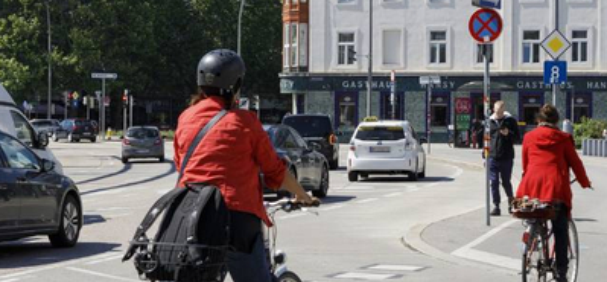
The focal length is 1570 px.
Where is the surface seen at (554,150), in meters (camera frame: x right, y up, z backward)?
(2.09, -0.08, -13.09)

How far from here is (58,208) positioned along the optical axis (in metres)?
17.8

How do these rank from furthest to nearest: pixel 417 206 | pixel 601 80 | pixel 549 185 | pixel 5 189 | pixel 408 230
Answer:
pixel 601 80
pixel 417 206
pixel 408 230
pixel 5 189
pixel 549 185

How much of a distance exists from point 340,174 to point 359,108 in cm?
3798

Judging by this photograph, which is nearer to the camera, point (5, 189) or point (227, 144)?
point (227, 144)

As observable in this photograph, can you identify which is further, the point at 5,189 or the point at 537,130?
the point at 5,189

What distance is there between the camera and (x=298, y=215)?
24.3 meters

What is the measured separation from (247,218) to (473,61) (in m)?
70.8

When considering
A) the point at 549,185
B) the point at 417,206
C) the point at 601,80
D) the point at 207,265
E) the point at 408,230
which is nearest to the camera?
the point at 207,265

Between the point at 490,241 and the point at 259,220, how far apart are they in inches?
462

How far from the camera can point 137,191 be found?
108ft

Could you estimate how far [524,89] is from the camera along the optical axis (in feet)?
251

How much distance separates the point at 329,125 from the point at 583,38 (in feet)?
113

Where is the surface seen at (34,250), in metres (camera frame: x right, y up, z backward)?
(-3.08, -1.25, -17.89)

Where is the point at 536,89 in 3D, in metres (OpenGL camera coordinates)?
(11.33, 2.52, -76.40)

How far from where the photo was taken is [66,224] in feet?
59.3

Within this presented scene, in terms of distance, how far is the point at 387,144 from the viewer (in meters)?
36.3

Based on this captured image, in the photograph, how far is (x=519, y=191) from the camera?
12890 mm

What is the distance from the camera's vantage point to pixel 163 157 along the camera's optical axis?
5476 centimetres

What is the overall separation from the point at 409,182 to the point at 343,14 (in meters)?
43.5

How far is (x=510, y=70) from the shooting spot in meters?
77.0

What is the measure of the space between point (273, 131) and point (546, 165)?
16.7m

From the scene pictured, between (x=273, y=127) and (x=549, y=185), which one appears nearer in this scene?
(x=549, y=185)
